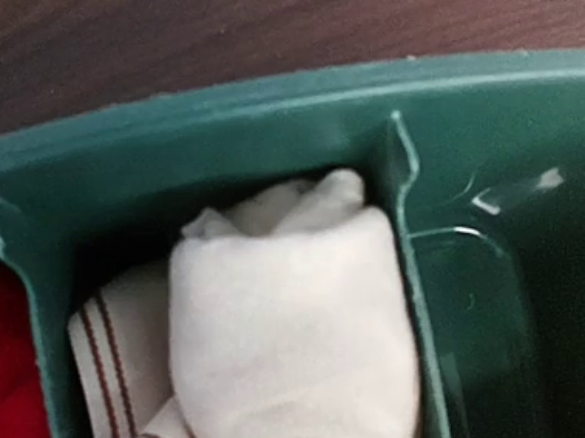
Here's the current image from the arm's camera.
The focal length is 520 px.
### Tell me which of the spot at pixel <439, 435> and the spot at pixel <74, 266> sits nearer to the lens.
The spot at pixel <439, 435>.

### Could you estimate how far the spot at pixel <206, 91> is from the camera?
2.7 in.

### How much larger is the depth of the spot at pixel <468, 369> than that of the spot at pixel <301, 179>?
1.9 in.

### What is the depth separation between the spot at pixel <196, 101> and the spot at pixel <448, 227>, the farther of the two?
3.1 in.

### what's the real distance the spot at pixel <439, 435> to the spot at pixel <448, 227>
3.3 in.

